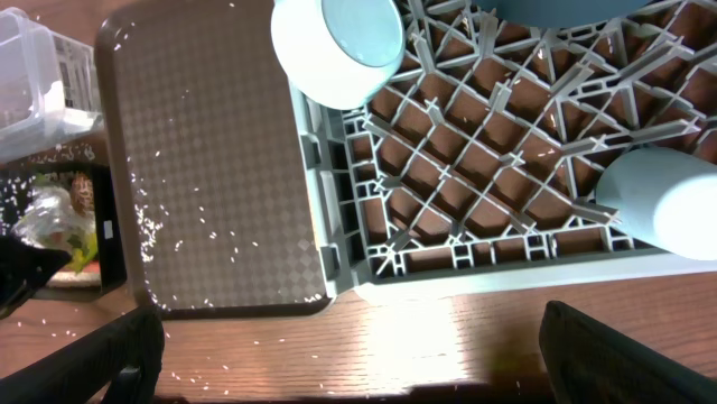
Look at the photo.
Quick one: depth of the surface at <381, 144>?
38 centimetres
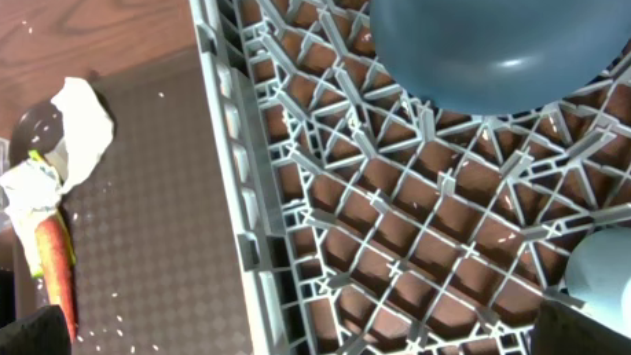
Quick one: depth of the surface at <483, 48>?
31 centimetres
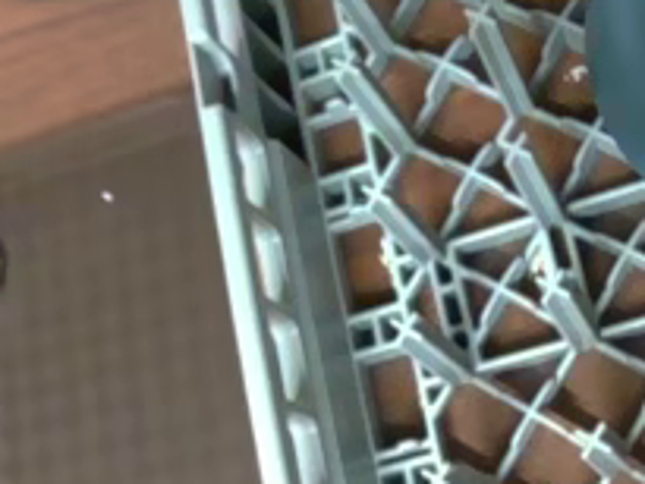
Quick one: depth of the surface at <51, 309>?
52 centimetres
